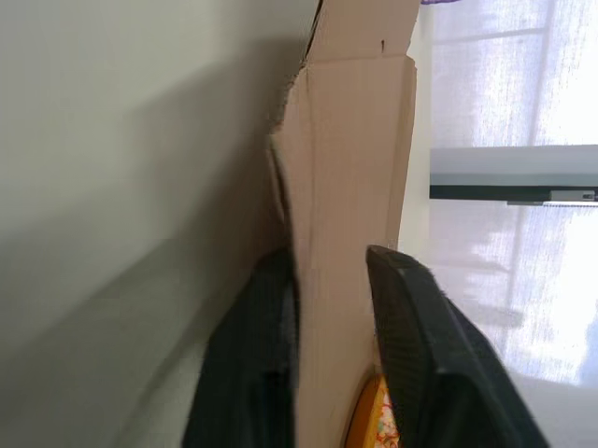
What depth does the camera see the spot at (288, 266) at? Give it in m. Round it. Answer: That's 0.08 m.
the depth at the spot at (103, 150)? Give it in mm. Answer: I'd say 71 mm.
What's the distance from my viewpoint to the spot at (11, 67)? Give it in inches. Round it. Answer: The camera is 2 in from the spot at (11, 67).
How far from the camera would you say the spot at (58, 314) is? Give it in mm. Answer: The spot at (58, 314) sits about 68 mm away.
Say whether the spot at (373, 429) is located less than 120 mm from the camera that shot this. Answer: no
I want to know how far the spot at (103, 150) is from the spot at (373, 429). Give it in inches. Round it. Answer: That's roughly 10 in.
